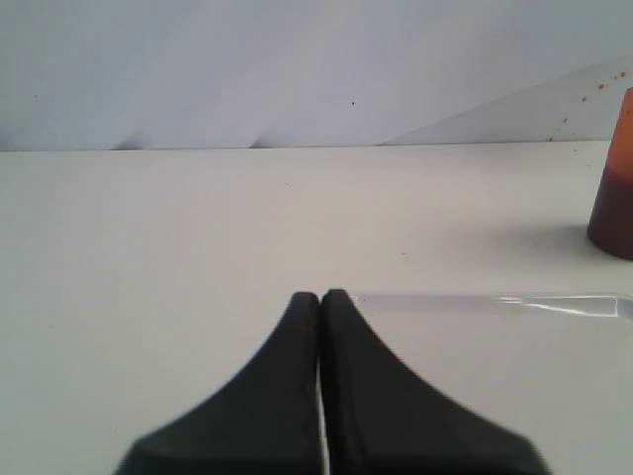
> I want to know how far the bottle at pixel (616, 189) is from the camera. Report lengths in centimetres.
43.8
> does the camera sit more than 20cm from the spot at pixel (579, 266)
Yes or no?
yes
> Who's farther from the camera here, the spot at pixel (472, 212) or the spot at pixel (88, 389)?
spot at pixel (472, 212)
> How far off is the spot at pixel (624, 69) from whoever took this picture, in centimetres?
63.2
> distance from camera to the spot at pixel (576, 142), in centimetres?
68.7
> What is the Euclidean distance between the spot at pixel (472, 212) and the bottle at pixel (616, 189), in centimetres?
14.1
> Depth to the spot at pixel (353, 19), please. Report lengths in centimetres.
61.3
